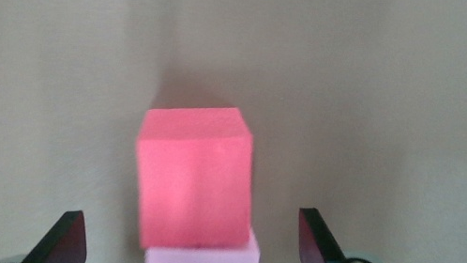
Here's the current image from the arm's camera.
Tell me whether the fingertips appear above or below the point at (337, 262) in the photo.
In the photo, the fingertips are above the point at (337, 262).

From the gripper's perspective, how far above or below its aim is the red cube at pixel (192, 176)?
On the wrist cam picture, the red cube at pixel (192, 176) is away from where the fingers aim, vertically, by 0.3 inches up.

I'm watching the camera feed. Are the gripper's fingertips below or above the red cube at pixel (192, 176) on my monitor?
In the photo, the gripper's fingertips are below the red cube at pixel (192, 176).

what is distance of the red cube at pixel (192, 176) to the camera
The estimated depth of the red cube at pixel (192, 176) from the camera is 7.4 inches.

